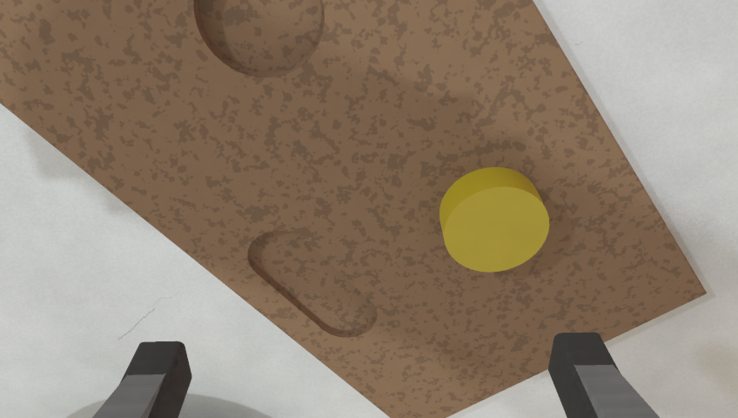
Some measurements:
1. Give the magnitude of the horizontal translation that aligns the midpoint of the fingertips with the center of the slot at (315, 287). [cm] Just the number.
3.9
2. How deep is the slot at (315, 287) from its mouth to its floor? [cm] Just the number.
0.3
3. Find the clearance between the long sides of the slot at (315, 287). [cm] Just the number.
2.0
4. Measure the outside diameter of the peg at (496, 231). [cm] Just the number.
2.8
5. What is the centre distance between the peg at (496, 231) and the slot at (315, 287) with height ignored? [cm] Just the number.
5.7
